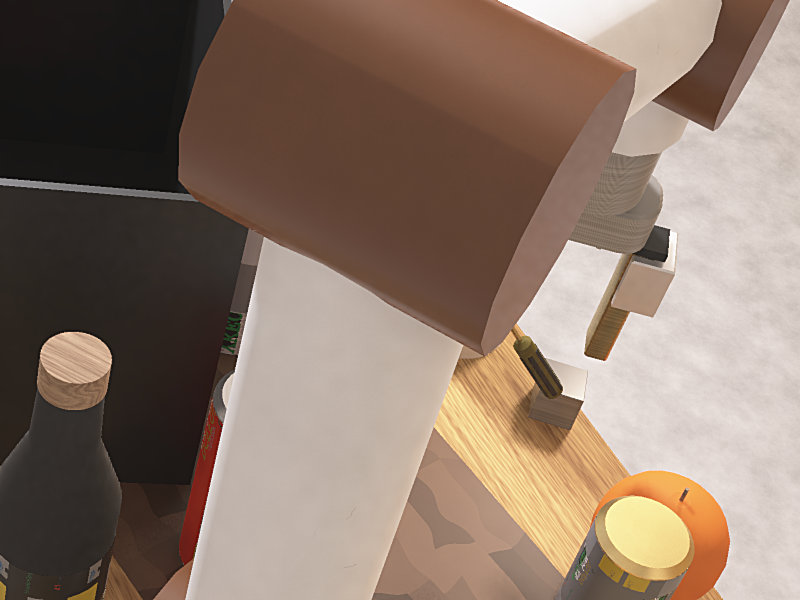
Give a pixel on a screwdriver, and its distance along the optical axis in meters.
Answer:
[537,366], 0.933 meters

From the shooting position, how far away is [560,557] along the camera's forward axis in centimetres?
98.4

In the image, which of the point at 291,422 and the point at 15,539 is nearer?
the point at 291,422

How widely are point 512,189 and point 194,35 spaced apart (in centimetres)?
65.7

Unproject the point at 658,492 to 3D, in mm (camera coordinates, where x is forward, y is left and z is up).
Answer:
(938, -148, -110)

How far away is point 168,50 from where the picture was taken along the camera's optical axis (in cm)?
109.5

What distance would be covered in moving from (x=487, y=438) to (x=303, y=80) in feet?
2.073

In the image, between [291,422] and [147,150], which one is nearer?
[291,422]

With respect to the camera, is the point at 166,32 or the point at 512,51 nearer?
the point at 512,51

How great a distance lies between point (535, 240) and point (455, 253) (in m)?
0.027

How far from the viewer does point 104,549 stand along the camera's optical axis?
76.4 cm

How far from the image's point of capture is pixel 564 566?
97.9 cm

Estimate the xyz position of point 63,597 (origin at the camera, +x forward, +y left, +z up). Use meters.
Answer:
(0.768, 0.158, -0.140)

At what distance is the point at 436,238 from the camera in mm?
427

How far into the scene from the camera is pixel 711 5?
26.28 inches

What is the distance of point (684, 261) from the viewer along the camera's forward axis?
2.291 m

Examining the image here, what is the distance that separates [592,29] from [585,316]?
1646 mm

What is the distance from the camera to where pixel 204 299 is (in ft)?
2.788
